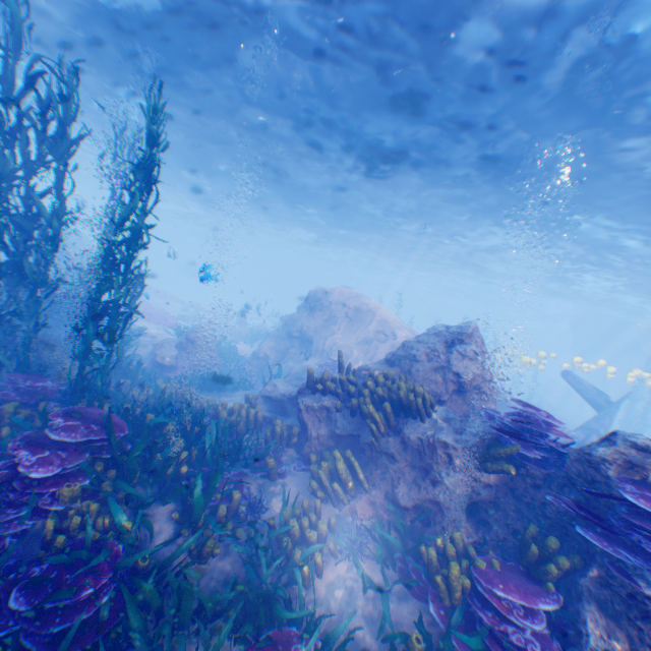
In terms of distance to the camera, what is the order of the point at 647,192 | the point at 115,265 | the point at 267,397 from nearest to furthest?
1. the point at 115,265
2. the point at 267,397
3. the point at 647,192

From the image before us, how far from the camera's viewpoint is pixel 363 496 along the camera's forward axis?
588 centimetres

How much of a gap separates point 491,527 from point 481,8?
12.0m

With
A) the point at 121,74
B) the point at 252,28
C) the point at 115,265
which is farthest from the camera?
the point at 121,74

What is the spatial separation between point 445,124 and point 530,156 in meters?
3.99

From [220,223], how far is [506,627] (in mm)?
51924

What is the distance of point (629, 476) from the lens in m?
4.27

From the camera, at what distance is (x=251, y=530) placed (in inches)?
211

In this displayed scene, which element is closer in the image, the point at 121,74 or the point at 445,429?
the point at 445,429

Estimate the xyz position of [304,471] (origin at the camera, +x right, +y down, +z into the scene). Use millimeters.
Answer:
(-434, 3041, 6781)

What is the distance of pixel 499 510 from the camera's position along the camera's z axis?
5168 mm

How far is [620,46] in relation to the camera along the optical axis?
8.47 metres

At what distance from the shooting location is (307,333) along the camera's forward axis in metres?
17.3

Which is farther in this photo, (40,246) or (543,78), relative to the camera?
(543,78)

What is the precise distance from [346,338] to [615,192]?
45.7 feet

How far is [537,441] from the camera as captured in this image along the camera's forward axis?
16.3 feet

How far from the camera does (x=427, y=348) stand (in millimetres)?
8023

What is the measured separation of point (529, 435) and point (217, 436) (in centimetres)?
550

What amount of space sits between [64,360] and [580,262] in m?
31.6

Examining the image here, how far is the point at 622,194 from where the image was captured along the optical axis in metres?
14.8

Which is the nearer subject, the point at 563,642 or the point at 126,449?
the point at 563,642

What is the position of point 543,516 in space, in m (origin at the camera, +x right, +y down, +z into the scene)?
(3.24, 2.83, 4.83)

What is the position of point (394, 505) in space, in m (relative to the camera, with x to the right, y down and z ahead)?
(1.20, 3.15, 5.71)
